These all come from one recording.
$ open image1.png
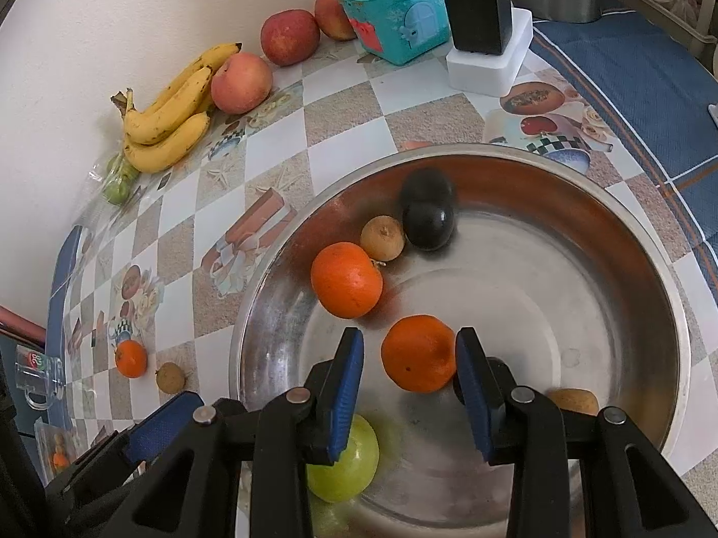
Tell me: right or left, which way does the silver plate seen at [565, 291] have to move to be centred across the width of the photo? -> left
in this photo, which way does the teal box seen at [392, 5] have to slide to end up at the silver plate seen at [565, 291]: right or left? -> right
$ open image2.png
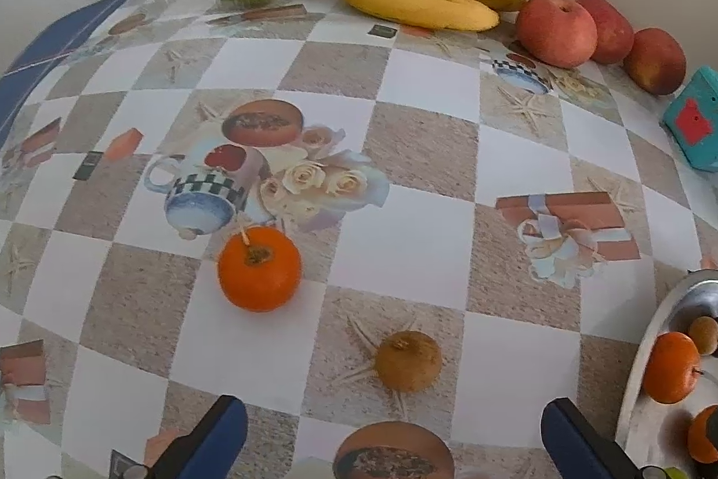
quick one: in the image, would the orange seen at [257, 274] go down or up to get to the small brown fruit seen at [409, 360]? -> down
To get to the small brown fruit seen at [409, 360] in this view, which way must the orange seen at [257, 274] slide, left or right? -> right
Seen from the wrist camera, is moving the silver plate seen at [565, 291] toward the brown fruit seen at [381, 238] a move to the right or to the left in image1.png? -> left
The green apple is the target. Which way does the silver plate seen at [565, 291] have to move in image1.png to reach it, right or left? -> left
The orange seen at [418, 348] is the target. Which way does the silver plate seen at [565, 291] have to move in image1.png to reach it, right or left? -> left
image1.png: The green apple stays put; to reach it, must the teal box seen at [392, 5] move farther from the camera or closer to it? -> closer
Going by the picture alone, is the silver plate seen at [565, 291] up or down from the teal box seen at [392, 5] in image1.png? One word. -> down
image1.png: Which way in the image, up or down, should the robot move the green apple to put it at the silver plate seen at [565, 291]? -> up
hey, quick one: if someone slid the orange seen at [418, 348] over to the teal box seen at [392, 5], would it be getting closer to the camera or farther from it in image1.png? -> farther
